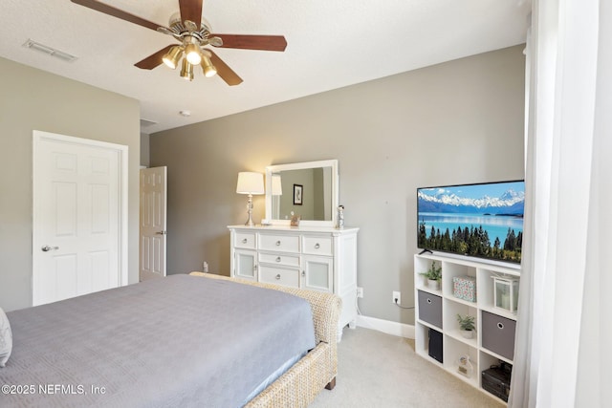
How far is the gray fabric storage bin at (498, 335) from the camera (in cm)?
179.6
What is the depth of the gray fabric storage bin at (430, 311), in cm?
228.5
